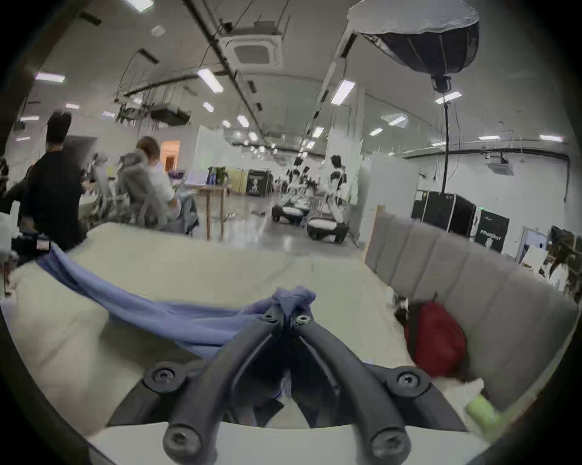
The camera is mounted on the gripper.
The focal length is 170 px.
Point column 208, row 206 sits 1.82 meters from the camera.
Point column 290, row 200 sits 3.92 meters from the camera.
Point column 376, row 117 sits 5.01 meters from the camera.
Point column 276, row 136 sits 6.63 meters from the camera.
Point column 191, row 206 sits 1.34 meters from the camera.
